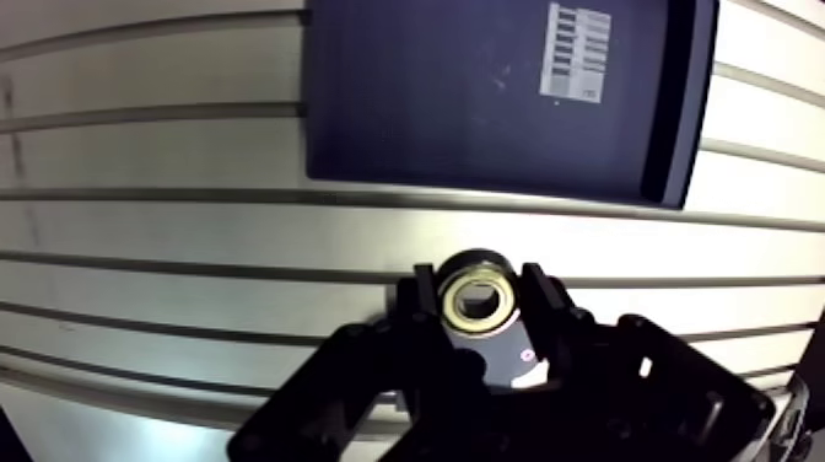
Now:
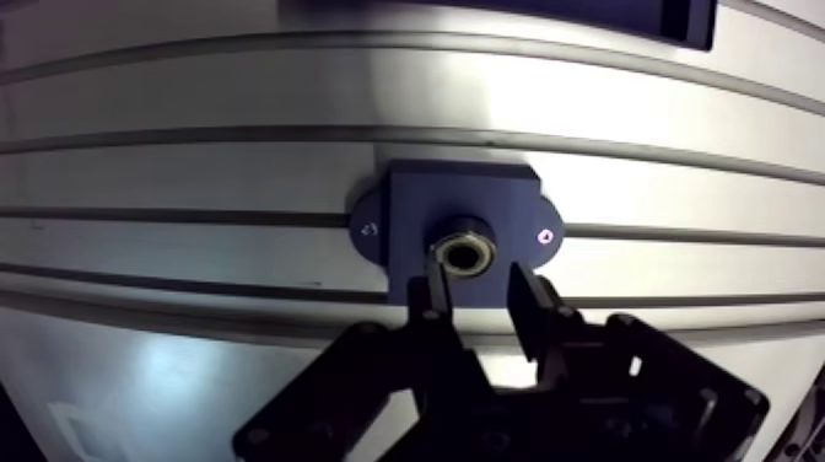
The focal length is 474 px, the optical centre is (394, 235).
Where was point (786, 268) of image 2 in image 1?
[740, 354]
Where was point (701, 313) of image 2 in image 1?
hidden
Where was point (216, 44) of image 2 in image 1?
[239, 193]
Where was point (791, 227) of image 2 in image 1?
[745, 323]
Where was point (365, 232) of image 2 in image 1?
hidden
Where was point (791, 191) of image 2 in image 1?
[747, 295]
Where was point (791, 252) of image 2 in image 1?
[745, 342]
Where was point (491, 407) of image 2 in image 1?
on the gripper
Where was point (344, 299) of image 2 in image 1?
hidden
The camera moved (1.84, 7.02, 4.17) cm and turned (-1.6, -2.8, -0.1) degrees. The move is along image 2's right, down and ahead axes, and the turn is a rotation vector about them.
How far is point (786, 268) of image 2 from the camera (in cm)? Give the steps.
Match in image 1: (740, 354)
Lens distortion: too large to triangulate
Depth by eye: about 26.5 cm
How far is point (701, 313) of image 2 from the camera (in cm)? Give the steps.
Match in image 1: hidden, so can't triangulate
Depth by eye: about 28.4 cm
